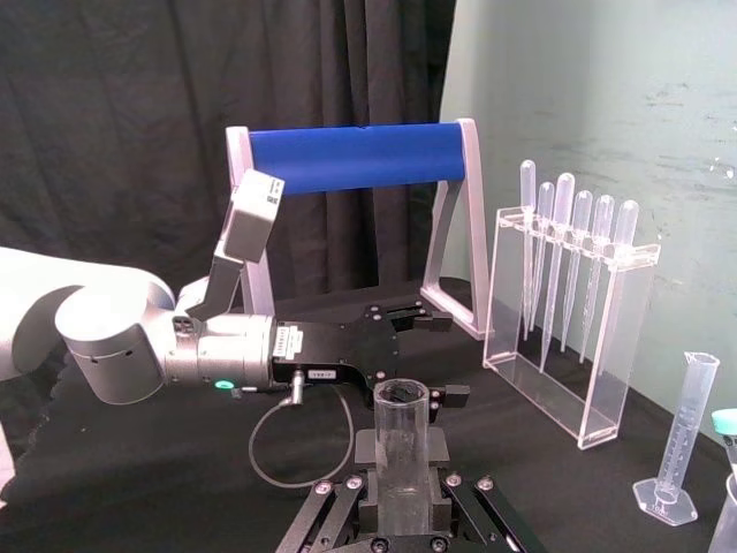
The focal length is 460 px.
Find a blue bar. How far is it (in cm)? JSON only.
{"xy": [334, 158], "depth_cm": 52.0}
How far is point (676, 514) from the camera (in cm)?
35.2
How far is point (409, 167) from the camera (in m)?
0.559
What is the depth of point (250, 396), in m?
0.510
